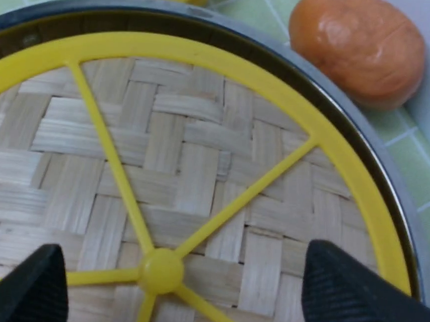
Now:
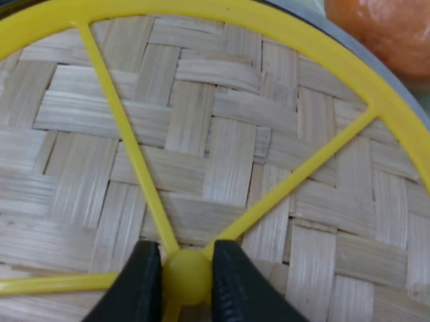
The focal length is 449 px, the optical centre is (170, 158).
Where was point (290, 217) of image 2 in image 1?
[245, 225]
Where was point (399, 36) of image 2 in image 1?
[354, 59]
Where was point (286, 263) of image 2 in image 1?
[242, 263]
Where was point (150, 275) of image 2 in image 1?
on the gripper
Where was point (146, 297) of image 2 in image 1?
on the gripper
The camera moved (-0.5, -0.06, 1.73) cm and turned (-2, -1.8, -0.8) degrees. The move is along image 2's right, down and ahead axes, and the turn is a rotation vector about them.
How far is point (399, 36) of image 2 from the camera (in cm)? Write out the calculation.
Same point in image 1: (354, 59)
Lens distortion: small
Corrected for the turn = (354, 59) rotated by (2, 1.8, 0.8) degrees = (374, 44)
Disparity in x = 374 - 399 = -25 px
Pixels from centre = 374 - 170 = 204 px
Depth = (focal length * move right - pixels from centre * move ahead) / disparity = (449 * (-0.5) - 204 * 1.73) / (-25) = (-224.5 - 352.92) / (-25) = -577.42 / (-25) = 23.1 cm
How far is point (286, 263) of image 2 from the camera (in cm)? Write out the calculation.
Same point in image 1: (242, 263)
Lens distortion: small
Corrected for the turn = (242, 263) rotated by (2, 1.8, 0.8) degrees = (255, 248)
Disparity in x = 255 - 286 = -31 px
Pixels from centre = 255 - 170 = 85 px
Depth = (focal length * move right - pixels from centre * move ahead) / disparity = (449 * (-0.5) - 85 * 1.73) / (-31) = (-224.5 - 147.05) / (-31) = -371.55 / (-31) = 12.0 cm
